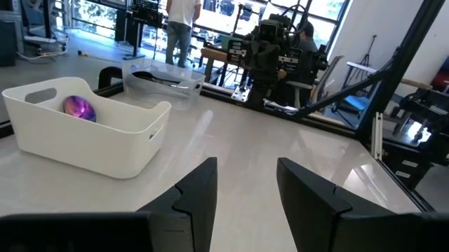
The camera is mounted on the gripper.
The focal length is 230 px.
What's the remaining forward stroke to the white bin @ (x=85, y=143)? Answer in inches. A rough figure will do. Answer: It's 7in.
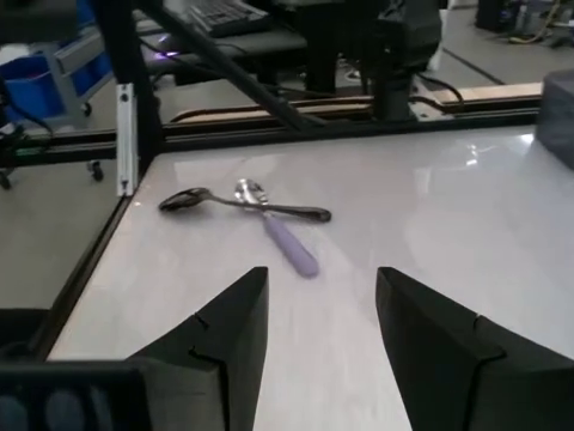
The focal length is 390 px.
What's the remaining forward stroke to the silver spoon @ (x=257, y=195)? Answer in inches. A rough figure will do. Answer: It's 14in.
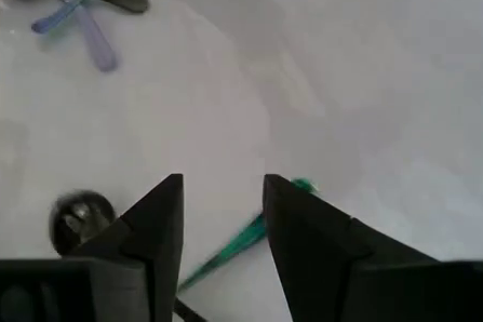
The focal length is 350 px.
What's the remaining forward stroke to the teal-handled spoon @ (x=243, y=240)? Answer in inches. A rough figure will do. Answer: It's 3in.
